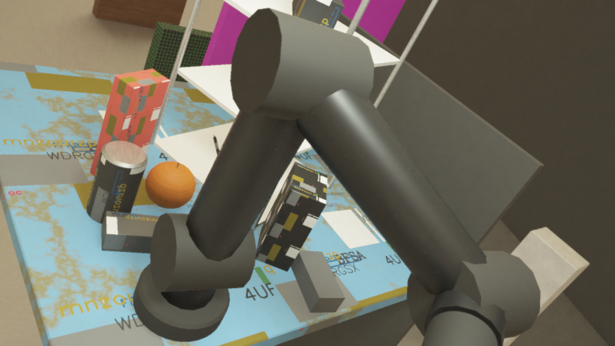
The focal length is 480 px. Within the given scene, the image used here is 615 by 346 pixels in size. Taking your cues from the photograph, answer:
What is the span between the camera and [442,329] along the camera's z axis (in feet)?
1.490

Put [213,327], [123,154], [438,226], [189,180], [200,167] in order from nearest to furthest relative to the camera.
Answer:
[438,226] < [213,327] < [123,154] < [189,180] < [200,167]

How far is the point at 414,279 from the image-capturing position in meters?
0.543

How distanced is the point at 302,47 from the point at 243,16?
141.6cm

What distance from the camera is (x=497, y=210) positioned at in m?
0.932

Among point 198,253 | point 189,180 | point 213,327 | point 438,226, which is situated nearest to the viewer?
point 438,226

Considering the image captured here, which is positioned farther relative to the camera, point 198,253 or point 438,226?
point 198,253

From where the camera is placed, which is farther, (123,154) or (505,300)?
(123,154)

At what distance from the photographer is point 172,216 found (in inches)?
23.67

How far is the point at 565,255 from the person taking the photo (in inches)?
70.03

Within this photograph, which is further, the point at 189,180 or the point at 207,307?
the point at 189,180

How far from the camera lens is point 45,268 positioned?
644 mm

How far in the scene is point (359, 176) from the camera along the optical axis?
1.554 ft

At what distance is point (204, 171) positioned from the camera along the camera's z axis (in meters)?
0.968

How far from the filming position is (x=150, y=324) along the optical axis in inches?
24.70

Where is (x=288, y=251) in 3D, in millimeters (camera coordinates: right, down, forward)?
(-32, 133, 822)

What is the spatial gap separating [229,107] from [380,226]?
45.8cm

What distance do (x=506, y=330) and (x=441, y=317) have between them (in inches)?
3.61

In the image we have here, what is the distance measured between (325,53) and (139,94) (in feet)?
1.385

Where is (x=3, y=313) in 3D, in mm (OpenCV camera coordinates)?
(-941, 435, 1499)

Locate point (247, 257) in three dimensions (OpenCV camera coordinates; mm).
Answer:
(-77, 108, 624)

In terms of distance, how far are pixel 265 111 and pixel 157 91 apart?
413mm

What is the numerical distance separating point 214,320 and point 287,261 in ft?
0.684
